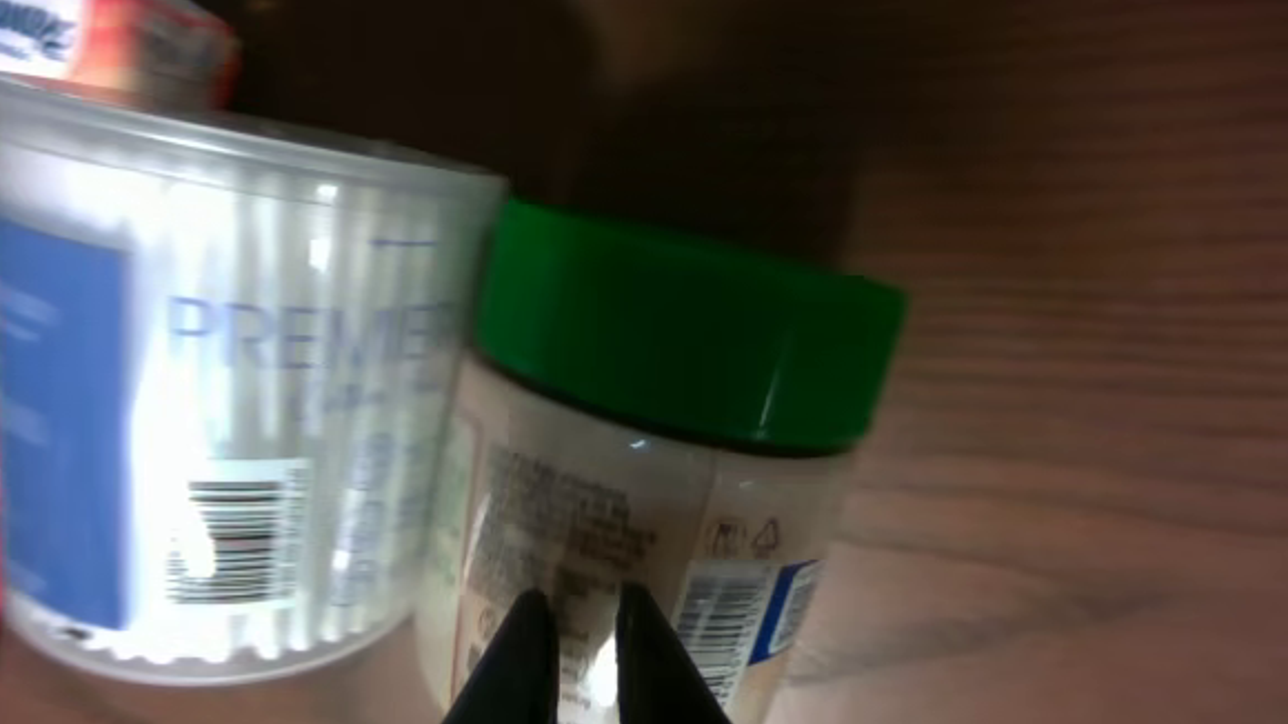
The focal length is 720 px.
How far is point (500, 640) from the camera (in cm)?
7.8
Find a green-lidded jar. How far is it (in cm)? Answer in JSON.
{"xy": [676, 367], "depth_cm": 9.0}
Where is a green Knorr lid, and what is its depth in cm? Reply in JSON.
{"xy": [720, 345], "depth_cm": 8.9}
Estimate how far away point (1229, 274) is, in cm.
13.3
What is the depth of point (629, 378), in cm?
9.1
